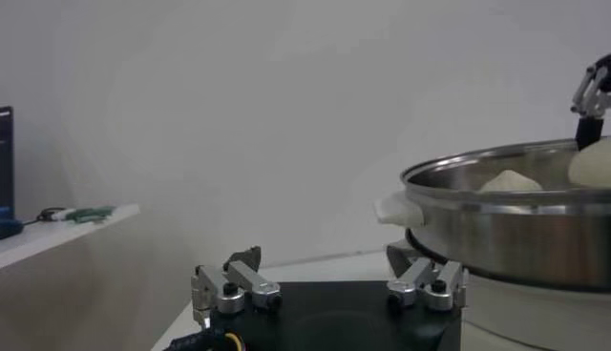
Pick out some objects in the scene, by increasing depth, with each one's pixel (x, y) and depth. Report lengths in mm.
1. stainless steel steamer pot: [558, 237], 214 mm
2. white electric cooker base: [551, 320], 232 mm
3. black monitor: [7, 167], 631 mm

